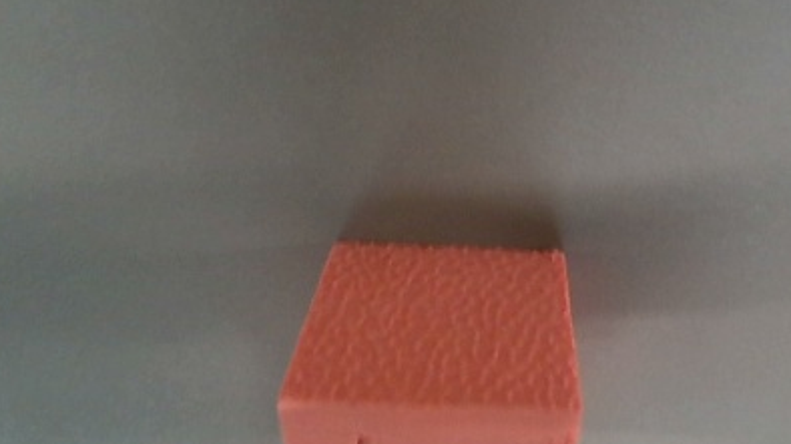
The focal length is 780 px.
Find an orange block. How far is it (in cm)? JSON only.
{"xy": [432, 390], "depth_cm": 16.3}
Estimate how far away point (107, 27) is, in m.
0.182
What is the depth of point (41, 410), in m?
0.244
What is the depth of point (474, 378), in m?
0.167
